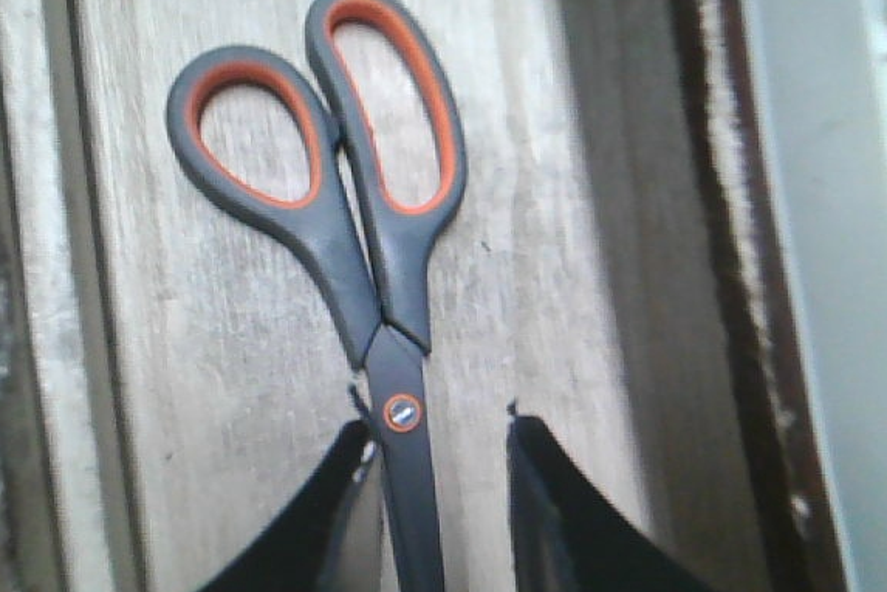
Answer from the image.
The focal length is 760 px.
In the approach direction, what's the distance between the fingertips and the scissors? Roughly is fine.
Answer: 10 cm
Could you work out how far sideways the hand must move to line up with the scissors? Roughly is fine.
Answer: 2 cm to the left
